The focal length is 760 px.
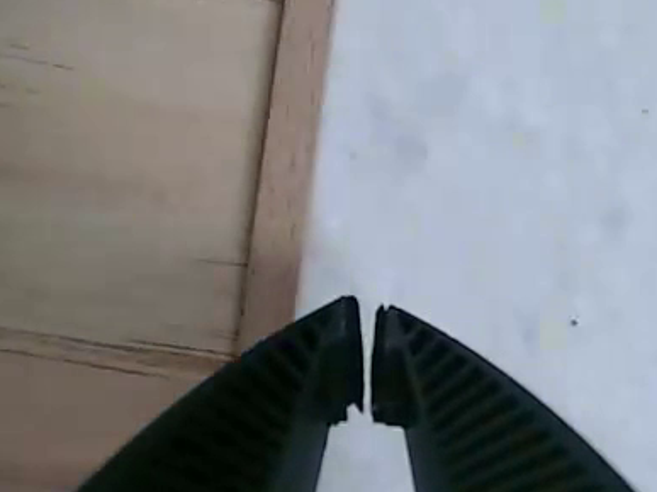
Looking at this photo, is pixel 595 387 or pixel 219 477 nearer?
pixel 219 477

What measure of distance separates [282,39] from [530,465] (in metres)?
0.10

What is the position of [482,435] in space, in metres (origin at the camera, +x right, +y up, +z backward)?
(0.020, -0.024, -0.098)

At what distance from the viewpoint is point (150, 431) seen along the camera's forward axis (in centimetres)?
10.3

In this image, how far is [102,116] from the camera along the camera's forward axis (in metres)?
0.16

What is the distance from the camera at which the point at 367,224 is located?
158 mm

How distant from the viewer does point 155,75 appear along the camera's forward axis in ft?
0.52

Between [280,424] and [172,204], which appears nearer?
[280,424]

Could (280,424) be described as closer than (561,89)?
Yes

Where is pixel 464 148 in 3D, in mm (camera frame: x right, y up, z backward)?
(28, 20, -155)

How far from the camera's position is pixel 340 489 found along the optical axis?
16.1cm

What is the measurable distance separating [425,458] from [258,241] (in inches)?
2.72

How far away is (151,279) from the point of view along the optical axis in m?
0.16

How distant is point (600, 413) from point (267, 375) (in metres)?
0.08

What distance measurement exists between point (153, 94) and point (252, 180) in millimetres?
26

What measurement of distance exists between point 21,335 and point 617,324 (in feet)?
0.40

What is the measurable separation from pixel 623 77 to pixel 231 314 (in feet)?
0.31

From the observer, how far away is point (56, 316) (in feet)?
0.54

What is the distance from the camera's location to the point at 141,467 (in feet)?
0.32

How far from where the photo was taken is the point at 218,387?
0.11 meters

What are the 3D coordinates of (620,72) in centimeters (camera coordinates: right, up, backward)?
(6.0, 3.6, -15.1)
